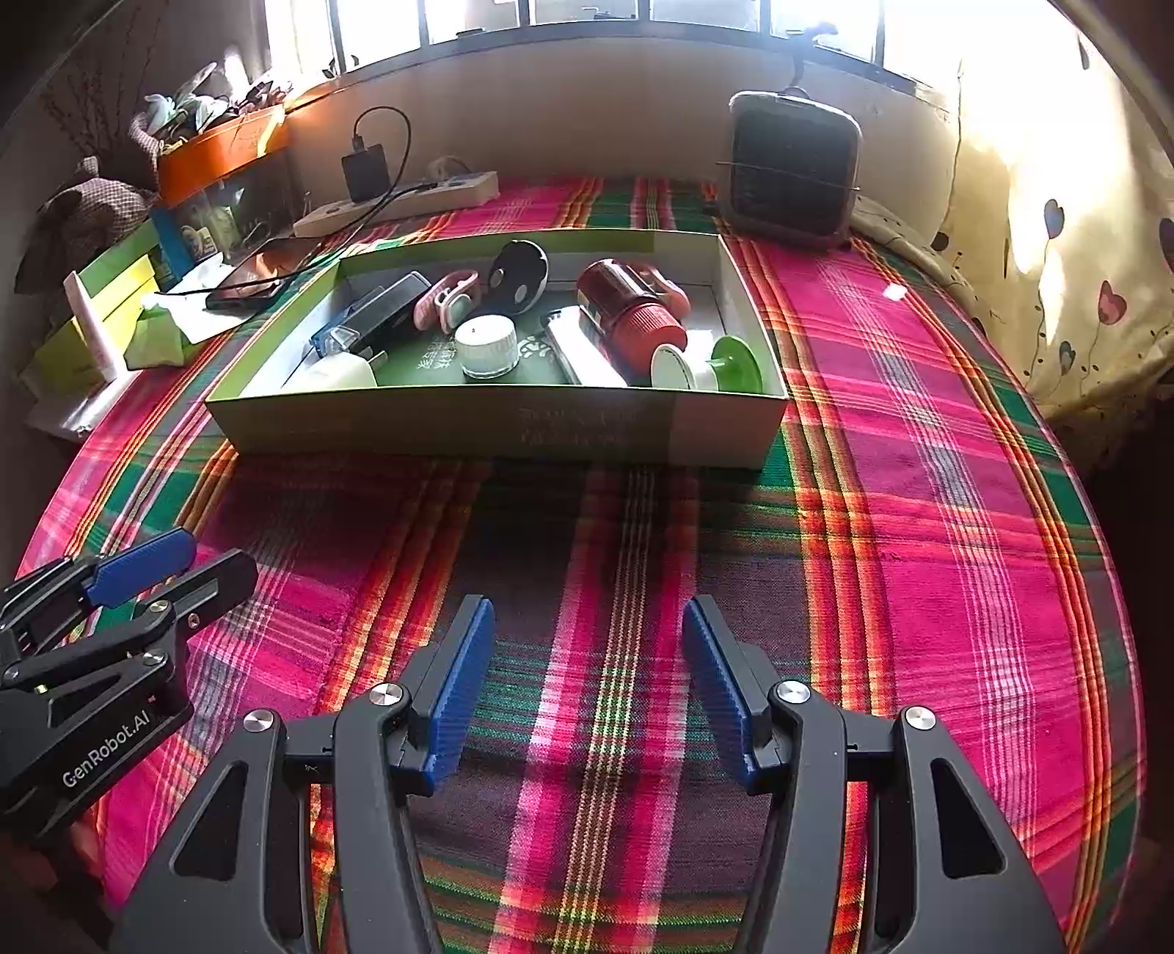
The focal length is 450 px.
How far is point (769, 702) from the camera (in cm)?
7.2
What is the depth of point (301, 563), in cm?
13.9
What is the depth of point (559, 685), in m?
0.114
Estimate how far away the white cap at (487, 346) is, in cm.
19.3
